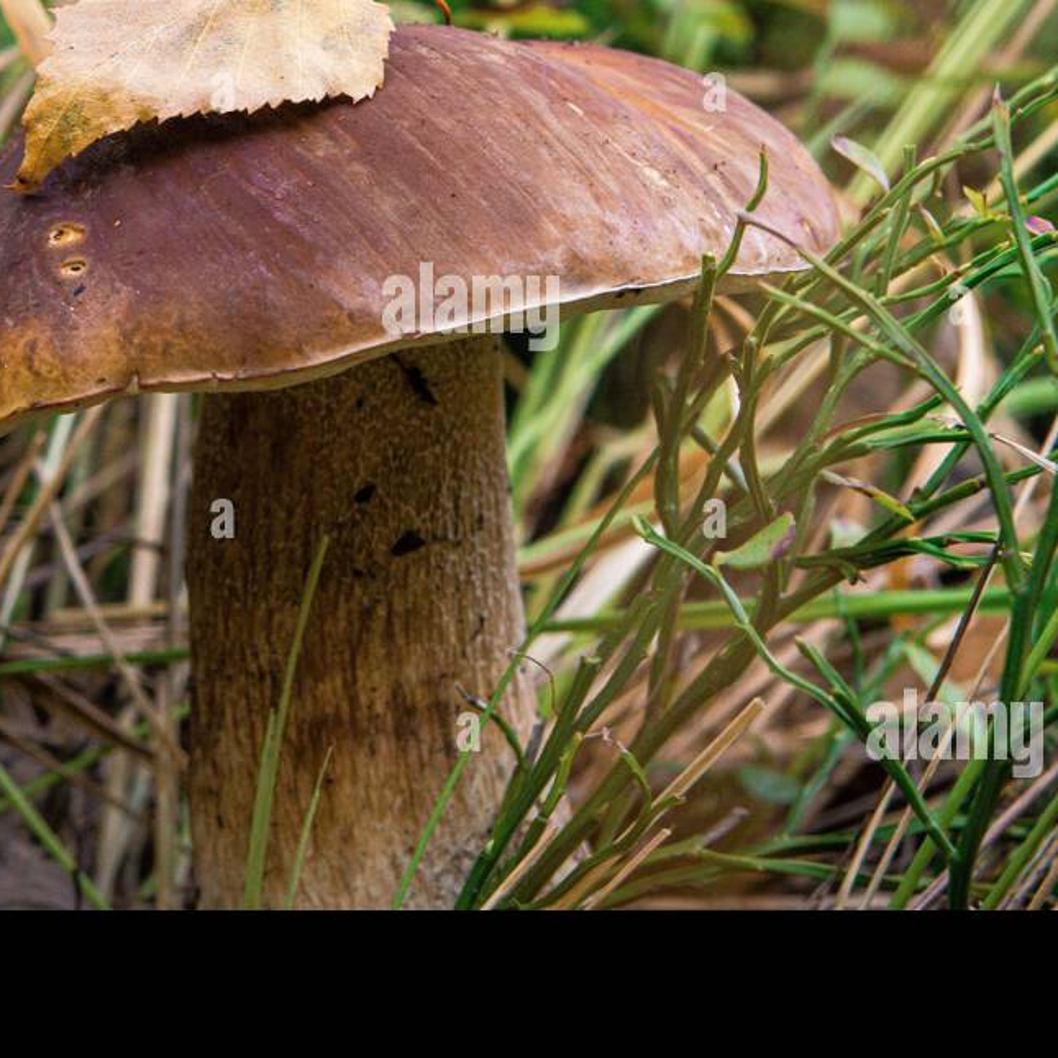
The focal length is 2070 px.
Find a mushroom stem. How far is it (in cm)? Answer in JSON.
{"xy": [358, 630], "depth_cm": 27.9}
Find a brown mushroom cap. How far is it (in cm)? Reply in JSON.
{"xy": [333, 232], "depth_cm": 23.1}
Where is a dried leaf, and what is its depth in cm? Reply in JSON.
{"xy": [209, 38], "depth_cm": 24.2}
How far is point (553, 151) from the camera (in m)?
0.24
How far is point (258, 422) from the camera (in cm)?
27.9
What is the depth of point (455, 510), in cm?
28.4
